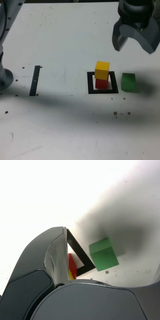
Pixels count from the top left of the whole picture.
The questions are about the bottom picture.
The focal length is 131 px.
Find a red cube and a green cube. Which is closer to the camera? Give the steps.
Red cube: pixel (72, 264), depth ≈ 27.2 cm
Green cube: pixel (103, 254), depth ≈ 22.3 cm
Depths: 22.3 < 27.2
Closer: green cube
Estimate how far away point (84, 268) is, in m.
0.287
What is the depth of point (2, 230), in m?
0.276
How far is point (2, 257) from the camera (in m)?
0.305
